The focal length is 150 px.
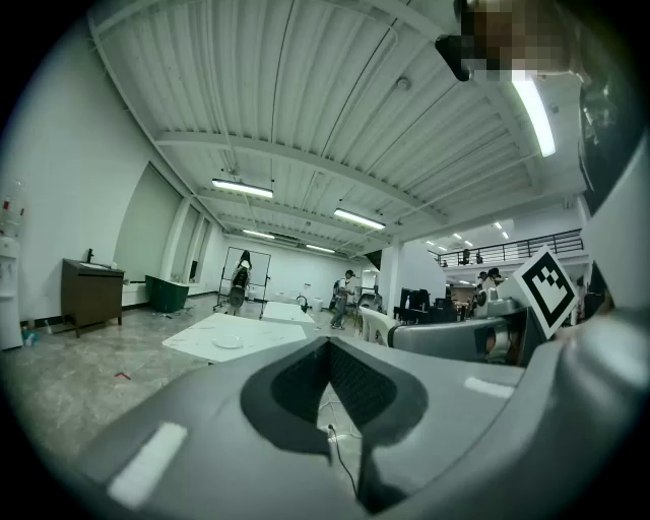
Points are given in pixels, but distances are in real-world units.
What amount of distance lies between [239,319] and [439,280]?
59.089 feet

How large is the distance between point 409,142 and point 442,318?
788.1cm

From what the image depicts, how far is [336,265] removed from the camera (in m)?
15.04

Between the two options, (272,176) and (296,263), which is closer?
(272,176)

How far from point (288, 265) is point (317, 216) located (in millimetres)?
5778

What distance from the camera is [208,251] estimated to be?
13215 mm

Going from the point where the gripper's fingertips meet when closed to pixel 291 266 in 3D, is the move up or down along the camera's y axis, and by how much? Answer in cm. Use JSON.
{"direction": "down", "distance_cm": 78.4}

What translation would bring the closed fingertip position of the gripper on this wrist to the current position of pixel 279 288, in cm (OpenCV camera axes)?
(-451.9, 293.7, 1418.5)

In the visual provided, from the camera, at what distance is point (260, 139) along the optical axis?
5338mm

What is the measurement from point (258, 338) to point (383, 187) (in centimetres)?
778.2

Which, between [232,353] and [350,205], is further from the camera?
[350,205]

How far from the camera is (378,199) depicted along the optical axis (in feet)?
28.54

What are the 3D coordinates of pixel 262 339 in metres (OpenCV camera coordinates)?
(-1.157, 1.480, 2.466)

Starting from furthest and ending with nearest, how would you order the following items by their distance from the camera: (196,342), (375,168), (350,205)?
(350,205) → (375,168) → (196,342)

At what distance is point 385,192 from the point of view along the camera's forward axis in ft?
22.73

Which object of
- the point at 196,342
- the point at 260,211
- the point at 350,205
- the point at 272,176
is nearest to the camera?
the point at 196,342

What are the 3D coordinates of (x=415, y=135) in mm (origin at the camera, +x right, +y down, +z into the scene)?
(3247, -4465, 4228)

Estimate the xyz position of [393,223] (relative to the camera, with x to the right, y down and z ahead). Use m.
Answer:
(5.129, -2.619, 11.069)

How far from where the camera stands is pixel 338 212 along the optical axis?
9.08 meters

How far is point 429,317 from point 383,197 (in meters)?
7.17

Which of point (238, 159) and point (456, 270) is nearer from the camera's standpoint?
point (238, 159)

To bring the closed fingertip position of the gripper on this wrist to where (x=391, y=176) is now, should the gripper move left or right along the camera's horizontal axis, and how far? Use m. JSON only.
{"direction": "right", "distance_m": 3.127}

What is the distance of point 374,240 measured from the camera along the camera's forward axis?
14247mm

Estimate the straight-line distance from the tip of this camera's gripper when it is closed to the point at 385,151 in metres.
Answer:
7.24

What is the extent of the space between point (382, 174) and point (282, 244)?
11081 millimetres

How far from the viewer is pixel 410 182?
6.67 m

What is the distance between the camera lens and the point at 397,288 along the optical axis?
11650 millimetres
